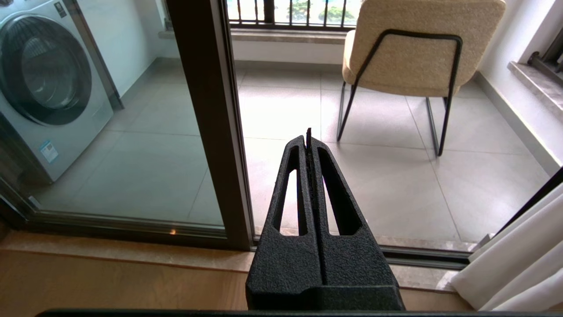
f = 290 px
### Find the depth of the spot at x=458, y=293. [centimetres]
104.3

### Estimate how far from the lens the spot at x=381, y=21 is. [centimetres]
119.3

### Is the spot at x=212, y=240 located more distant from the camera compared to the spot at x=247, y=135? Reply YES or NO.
NO

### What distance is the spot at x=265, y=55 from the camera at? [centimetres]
228.3

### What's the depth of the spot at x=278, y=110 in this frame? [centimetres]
193.8

